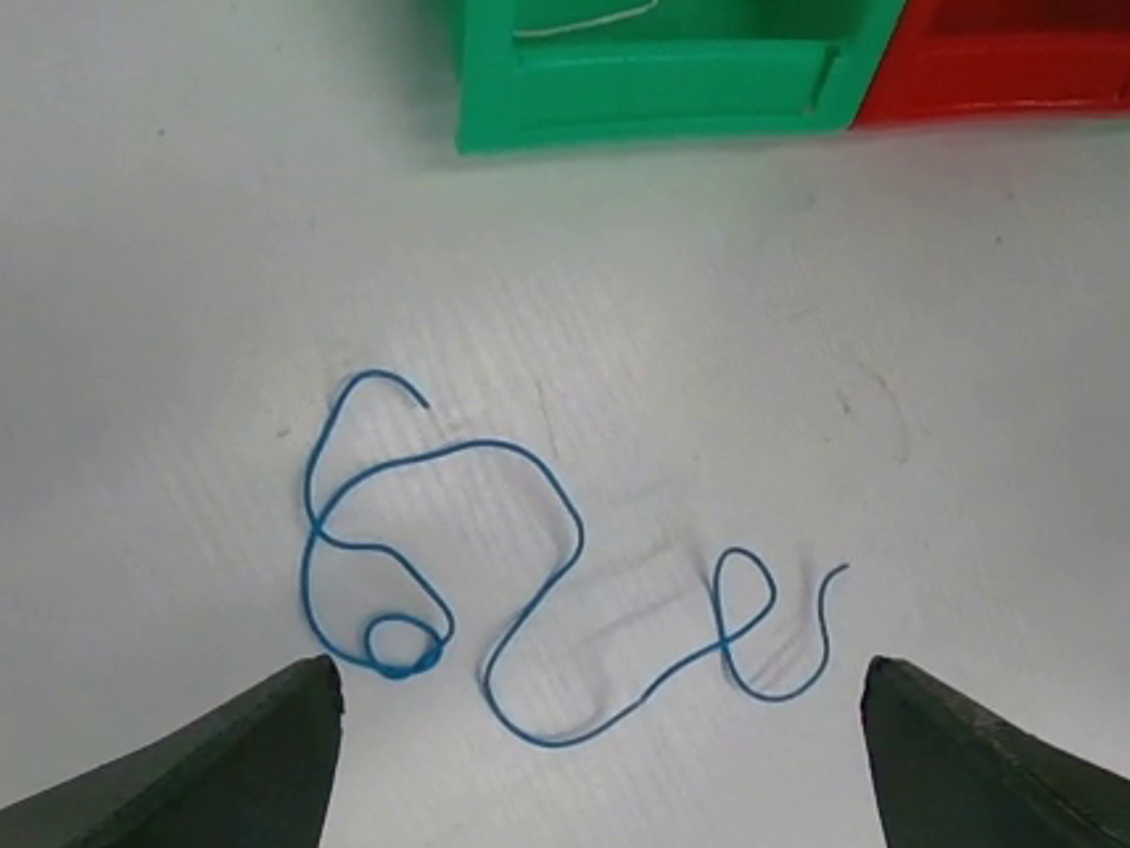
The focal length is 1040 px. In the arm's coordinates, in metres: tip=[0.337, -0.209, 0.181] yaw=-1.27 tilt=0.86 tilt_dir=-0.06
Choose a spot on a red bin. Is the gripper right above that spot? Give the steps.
Red bin: at (1089, 33)
Where the gripper would land: (388, 572)
Offset right in the picture ≈ 0.208 m
Offset up in the picture ≈ 0.166 m
Picture right, in the arm's axes = (cos(yaw), sin(yaw)) = (cos(-1.27), sin(-1.27)) = (0.296, -0.955)
Picture up, in the arm's axes = (-sin(yaw), cos(yaw)) = (0.955, 0.296)
Move = offset right * picture right + offset up * picture up = 0.208 * (0.296, -0.955) + 0.166 * (0.955, 0.296) = (0.220, -0.150) m
Goal = tip + move = (0.337, -0.209) + (0.220, -0.150) = (0.557, -0.359) m
Distance to move = sqrt(0.220^2 + (-0.150)^2) = 0.266 m
Lined up (within 0.02 m)? 0.266 >= 0.02, so no
